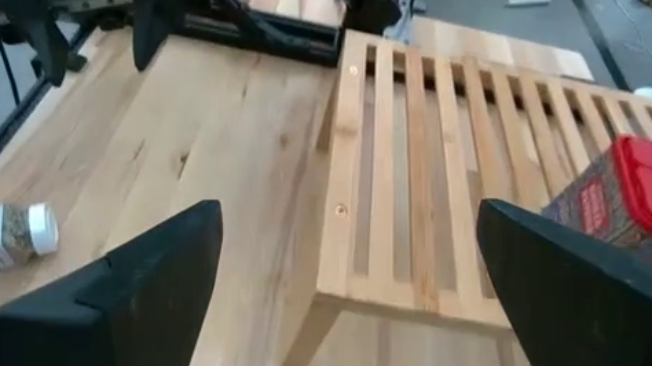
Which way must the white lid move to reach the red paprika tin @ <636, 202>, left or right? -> right
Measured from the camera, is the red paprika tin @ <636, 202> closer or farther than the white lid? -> closer
